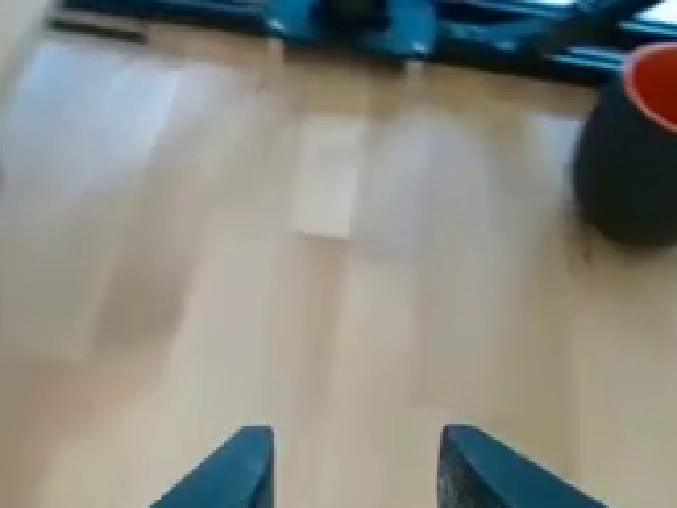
the point at (x=61, y=30) vs the point at (x=151, y=435) depth delta (inches) = 8.1
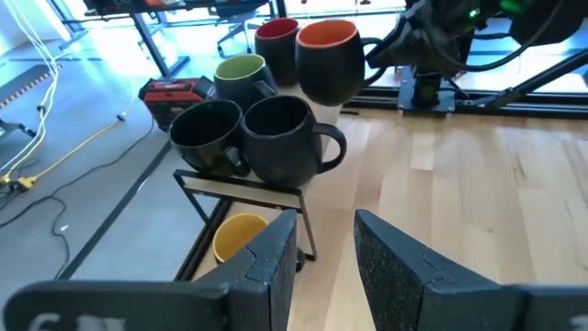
the point at (x=134, y=51) vs the point at (x=232, y=147) depth delta (inches) = 119.1
